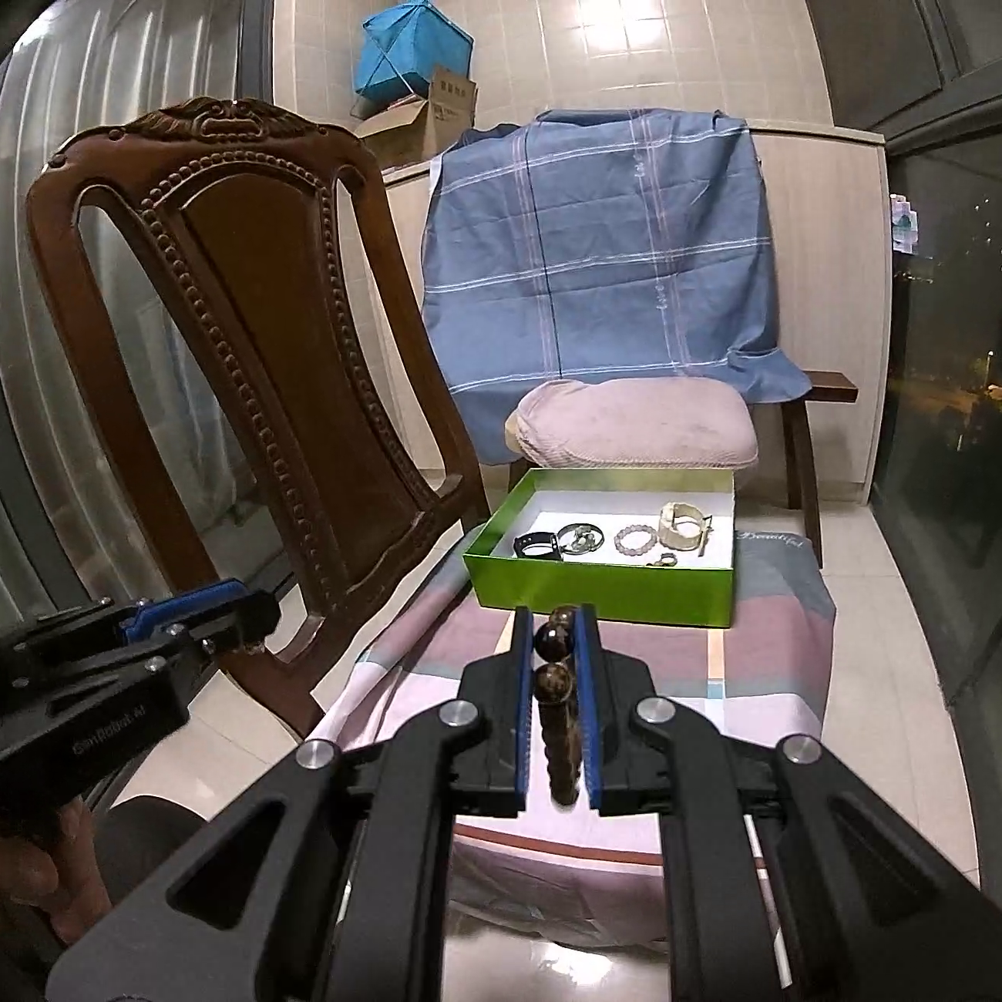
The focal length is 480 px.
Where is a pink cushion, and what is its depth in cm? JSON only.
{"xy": [673, 418], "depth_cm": 72.2}
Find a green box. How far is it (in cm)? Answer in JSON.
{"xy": [634, 593], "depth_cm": 44.2}
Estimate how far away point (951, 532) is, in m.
0.787
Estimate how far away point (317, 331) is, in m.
0.398
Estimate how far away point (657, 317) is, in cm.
115.1
